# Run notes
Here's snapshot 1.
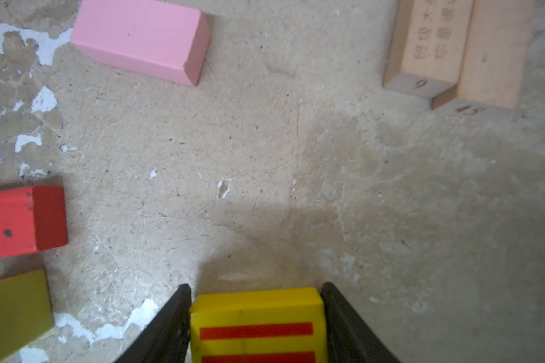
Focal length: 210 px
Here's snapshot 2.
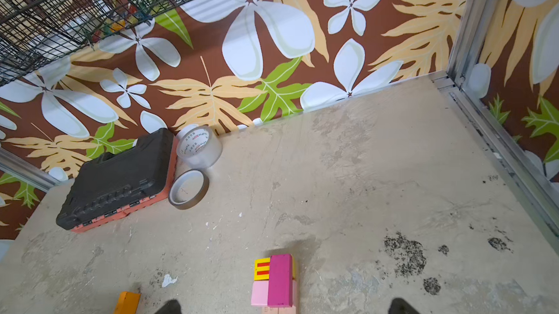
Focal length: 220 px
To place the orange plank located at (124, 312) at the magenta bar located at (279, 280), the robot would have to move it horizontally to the right in the image.
